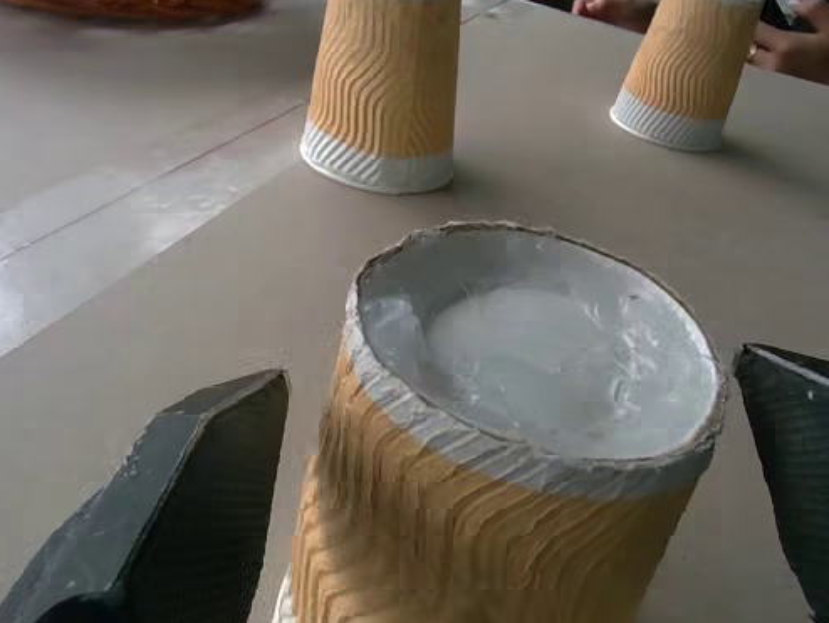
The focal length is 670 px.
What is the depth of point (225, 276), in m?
0.220
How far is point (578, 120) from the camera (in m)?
0.395
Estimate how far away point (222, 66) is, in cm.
35.3
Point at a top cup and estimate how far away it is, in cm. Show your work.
Position in the image: (682, 79)
Edges: (641, 46), (739, 77)
Size in the image = √((739 − 641)² + (77 − 46)²) = 103 px
True size ≈ 5.7 cm
Depth = focal length × true size / size in the image = 670 × 5.7 / 103 = 37.1 cm
